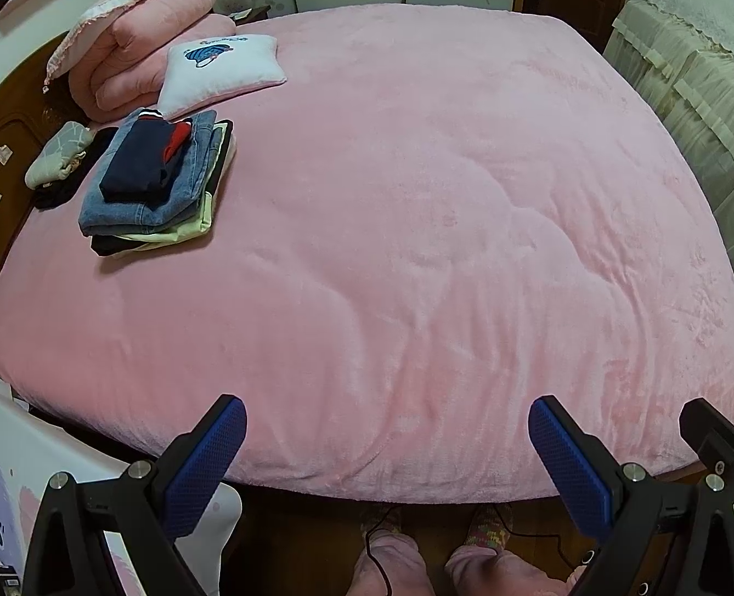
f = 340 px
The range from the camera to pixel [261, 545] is 76.9 centimeters.
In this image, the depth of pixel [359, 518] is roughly 77.8 centimeters.
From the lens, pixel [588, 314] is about 41.1 centimeters away.
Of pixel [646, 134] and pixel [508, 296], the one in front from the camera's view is pixel [508, 296].
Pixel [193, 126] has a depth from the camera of 53.9 centimeters.
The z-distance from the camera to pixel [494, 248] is 48.0 centimeters.
